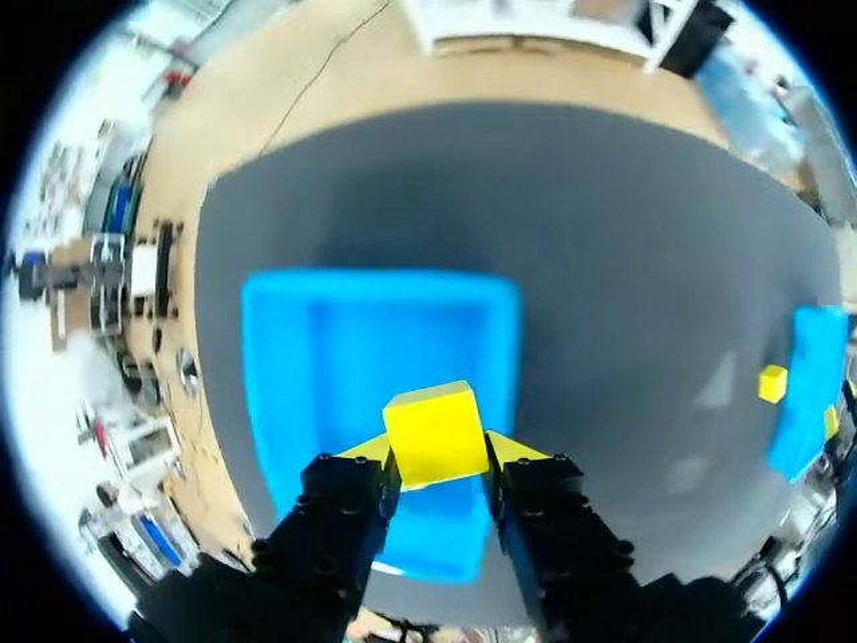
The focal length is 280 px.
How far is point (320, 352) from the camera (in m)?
0.22
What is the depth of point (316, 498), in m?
0.07
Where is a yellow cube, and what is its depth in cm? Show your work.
Pixel: (433, 422)
Endpoints: (389, 445), (480, 425)
Size in the image = sqrt((480 - 389)**2 + (445 - 425)**2) = 93 px
True size ~ 3.5 cm
Depth = focal length * true size / size in the image = 280 * 3.5 / 93 = 10.5 cm
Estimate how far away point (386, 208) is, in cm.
20.3
